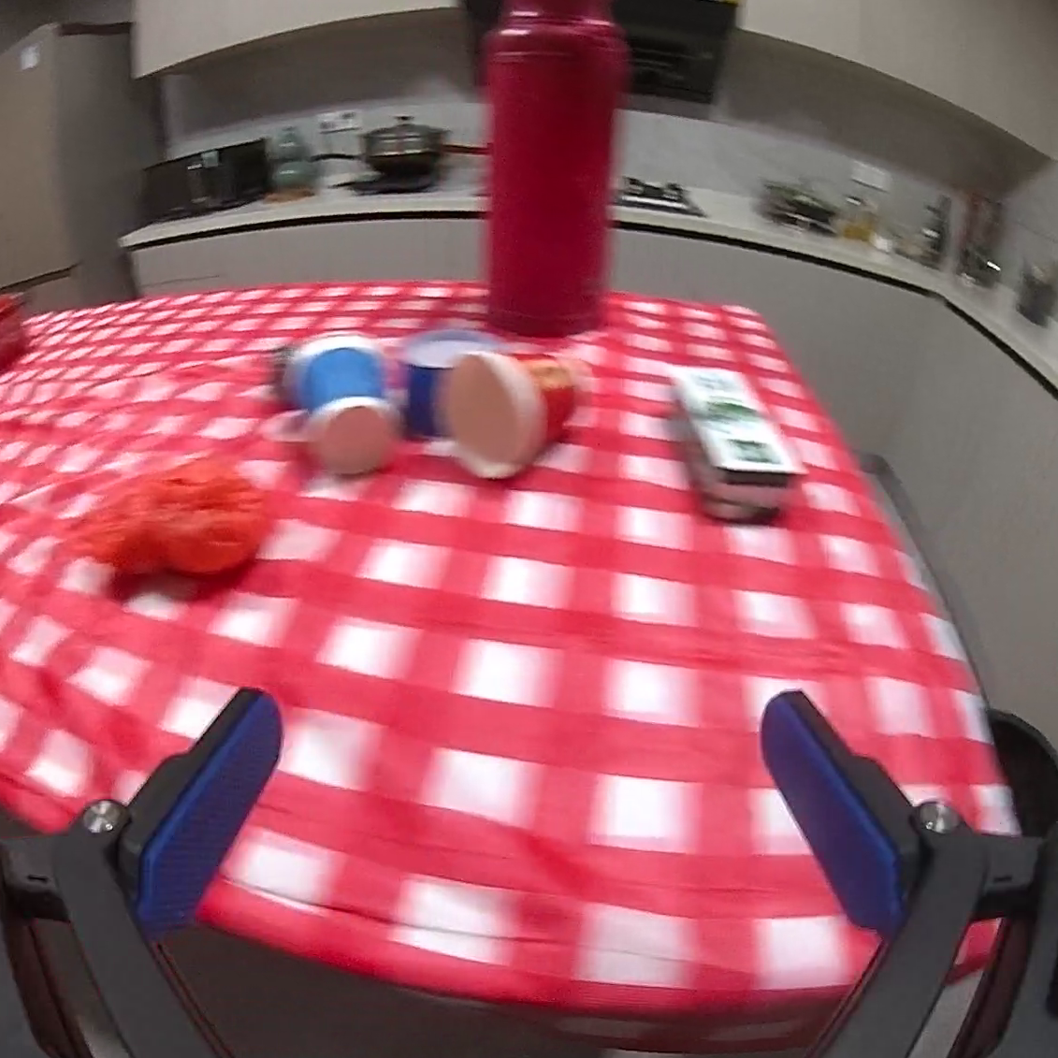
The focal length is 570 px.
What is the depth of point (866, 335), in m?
1.583
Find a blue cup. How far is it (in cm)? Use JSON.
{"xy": [430, 355], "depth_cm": 36.7}
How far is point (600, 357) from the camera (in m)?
0.487
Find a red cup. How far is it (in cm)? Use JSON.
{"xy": [503, 401], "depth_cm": 31.7}
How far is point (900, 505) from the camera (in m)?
1.727
